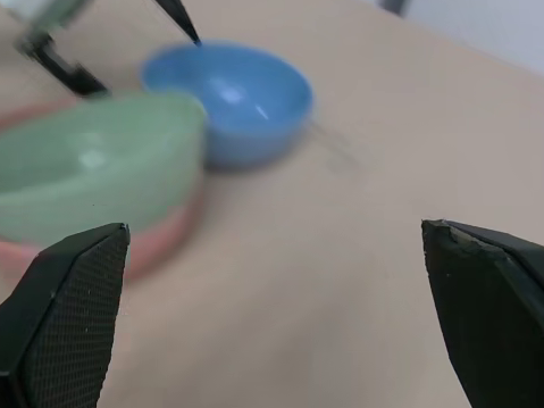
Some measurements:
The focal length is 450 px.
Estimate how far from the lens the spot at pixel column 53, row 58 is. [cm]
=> Approximately 28.6 centimetres.
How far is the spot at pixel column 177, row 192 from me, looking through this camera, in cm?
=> The spot at pixel column 177, row 192 sits about 22.4 centimetres away.
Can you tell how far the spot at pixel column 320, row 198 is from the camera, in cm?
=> Around 33.0 centimetres.
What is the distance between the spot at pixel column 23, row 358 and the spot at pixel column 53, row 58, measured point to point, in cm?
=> Just about 28.4 centimetres.
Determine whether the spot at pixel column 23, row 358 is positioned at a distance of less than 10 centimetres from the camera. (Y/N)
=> Y
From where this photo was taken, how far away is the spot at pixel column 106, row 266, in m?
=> The camera is 0.086 metres from the spot at pixel column 106, row 266.
